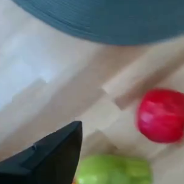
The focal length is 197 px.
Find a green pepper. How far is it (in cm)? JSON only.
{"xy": [113, 177], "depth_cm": 23.8}
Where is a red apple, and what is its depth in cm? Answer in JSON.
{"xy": [161, 114], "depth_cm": 21.0}
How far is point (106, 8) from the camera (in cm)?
21.4
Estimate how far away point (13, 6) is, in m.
0.20
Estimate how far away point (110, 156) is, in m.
0.26
